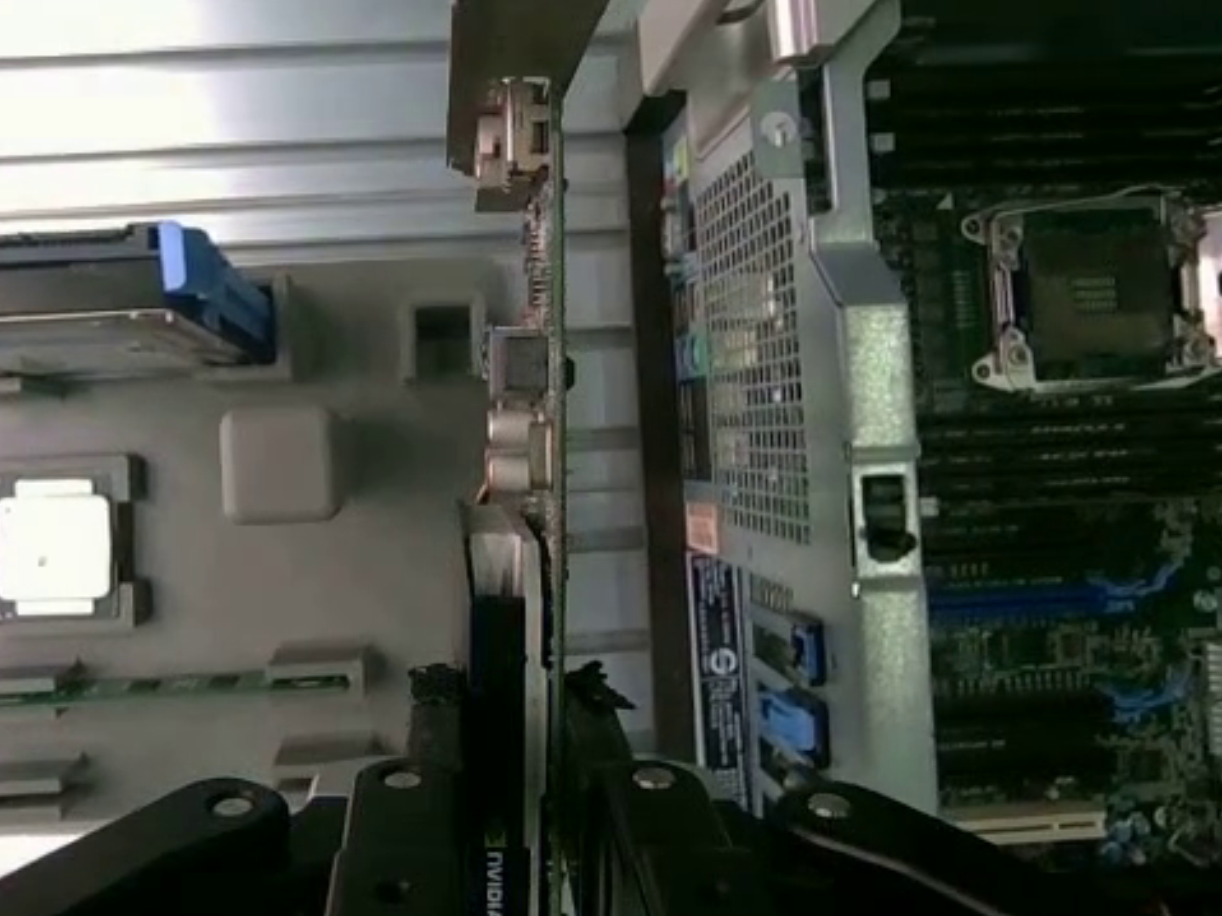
Let's figure out how wide the CPU socket is. [centimetres] Reply in plain English.
Answer: My estimate is 8.0 centimetres.
How far is the CPU socket from me, looking through this camera in centimetres? Reply in plain English.
Answer: Its depth is about 38.7 centimetres.
